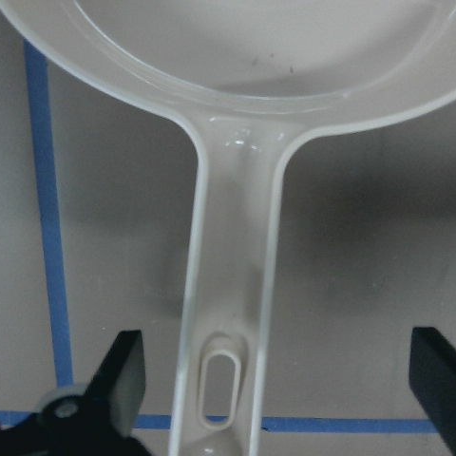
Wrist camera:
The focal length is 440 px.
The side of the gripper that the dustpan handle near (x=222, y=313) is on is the left.
